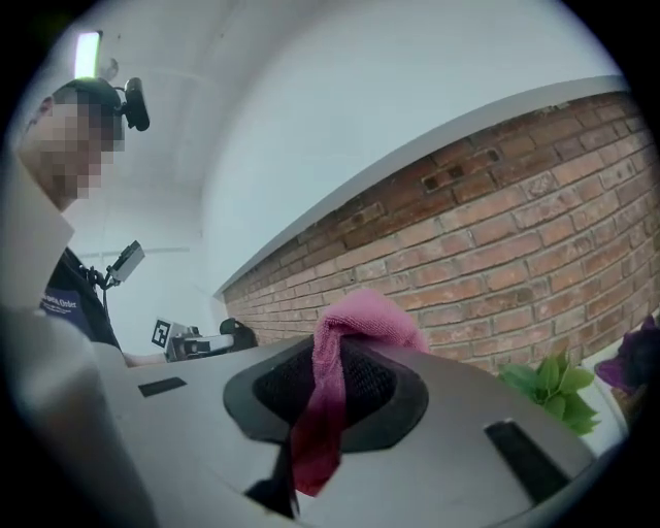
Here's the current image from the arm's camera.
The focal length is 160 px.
Pixel (195, 224) lies at roughly 71.8 inches from the camera.
Along the camera's viewing axis, pixel (391, 127) is 10.8 inches out.
Of pixel (333, 252) and pixel (226, 211), nearest the camera position is pixel (333, 252).
